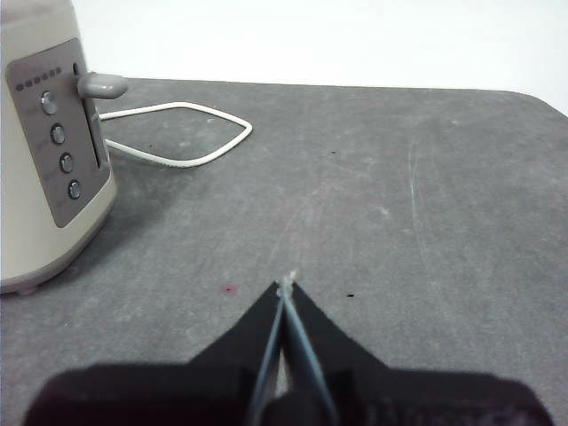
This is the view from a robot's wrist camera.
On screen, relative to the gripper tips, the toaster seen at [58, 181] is higher.
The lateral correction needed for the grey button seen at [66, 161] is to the left.
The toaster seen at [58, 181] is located 20 centimetres from the end effector's fingertips.
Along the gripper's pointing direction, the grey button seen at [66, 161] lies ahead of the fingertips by 15 centimetres.
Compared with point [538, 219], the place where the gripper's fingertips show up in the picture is lower.
